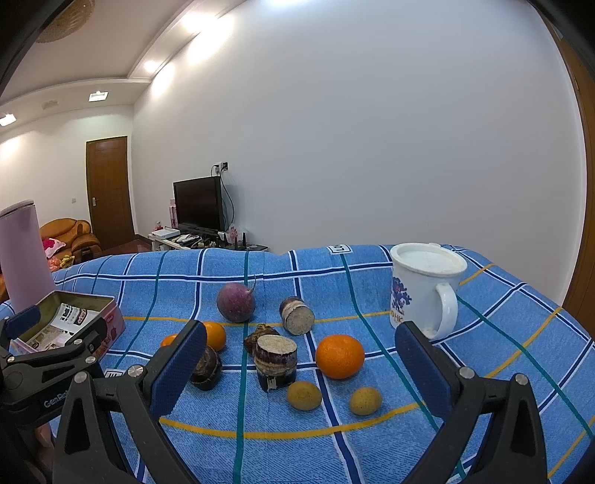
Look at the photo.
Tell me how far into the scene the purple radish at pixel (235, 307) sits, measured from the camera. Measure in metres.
0.269 metres
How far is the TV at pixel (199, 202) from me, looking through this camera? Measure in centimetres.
181.1 centimetres
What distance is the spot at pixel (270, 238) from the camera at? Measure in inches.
63.9 inches
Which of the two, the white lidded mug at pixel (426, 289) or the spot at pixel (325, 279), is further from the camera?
the spot at pixel (325, 279)
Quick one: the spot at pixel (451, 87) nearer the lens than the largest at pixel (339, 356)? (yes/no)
no
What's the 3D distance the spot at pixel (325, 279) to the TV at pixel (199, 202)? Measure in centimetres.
180.6 centimetres
